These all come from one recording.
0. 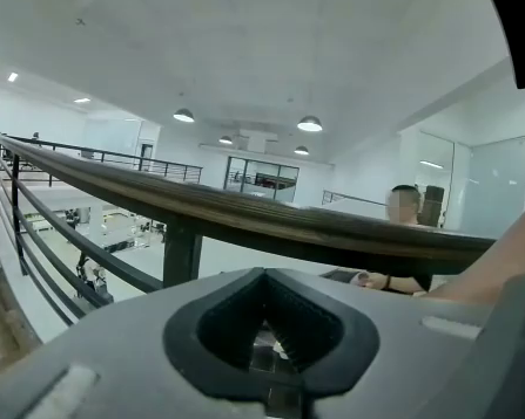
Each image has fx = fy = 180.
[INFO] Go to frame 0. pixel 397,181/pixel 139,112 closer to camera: Pixel 397,181.
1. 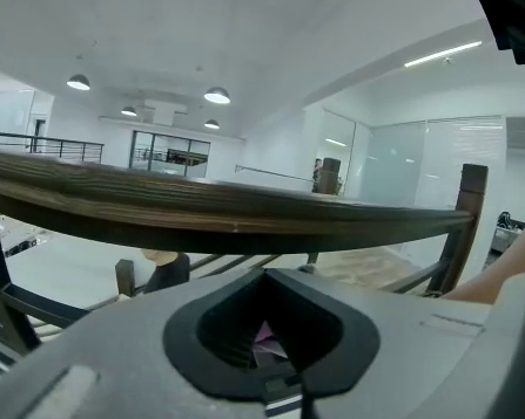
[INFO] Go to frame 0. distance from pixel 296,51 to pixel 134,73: 3.77 metres.
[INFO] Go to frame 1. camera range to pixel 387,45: 0.87 metres.
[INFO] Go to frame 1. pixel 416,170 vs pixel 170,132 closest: Pixel 416,170.
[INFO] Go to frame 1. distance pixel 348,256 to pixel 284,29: 3.83 metres.
